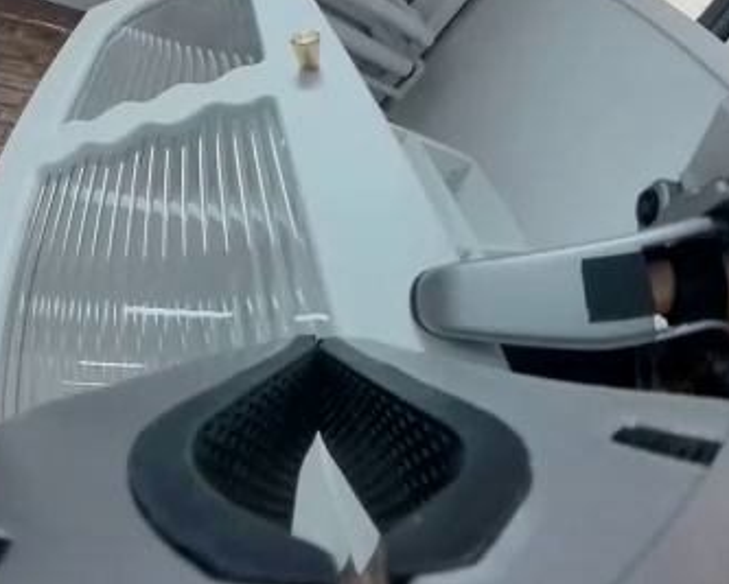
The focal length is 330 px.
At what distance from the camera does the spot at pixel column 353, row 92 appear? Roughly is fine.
Depth: 17 cm.
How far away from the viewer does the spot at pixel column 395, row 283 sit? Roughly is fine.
I'd say 15 cm.
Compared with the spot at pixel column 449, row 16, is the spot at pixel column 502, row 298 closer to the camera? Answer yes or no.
yes
